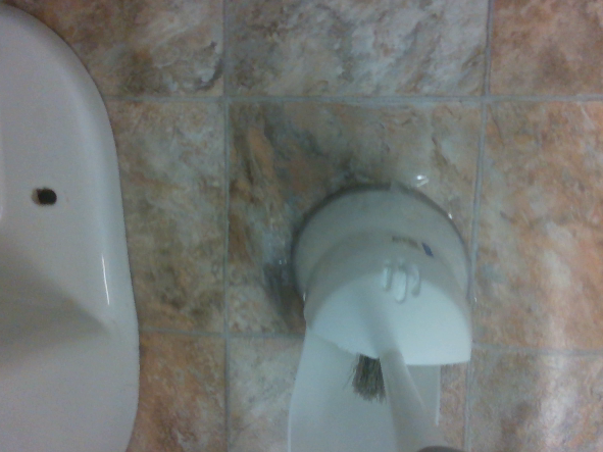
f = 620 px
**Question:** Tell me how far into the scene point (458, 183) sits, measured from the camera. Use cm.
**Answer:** Approximately 45.9 cm

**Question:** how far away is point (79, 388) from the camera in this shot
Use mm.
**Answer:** Approximately 467 mm

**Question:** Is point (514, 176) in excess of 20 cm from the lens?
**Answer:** Yes

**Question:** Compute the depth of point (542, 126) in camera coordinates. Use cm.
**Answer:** Approximately 44.1 cm

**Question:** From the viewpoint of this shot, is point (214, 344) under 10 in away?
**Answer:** No

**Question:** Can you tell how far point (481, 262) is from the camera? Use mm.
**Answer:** Approximately 470 mm

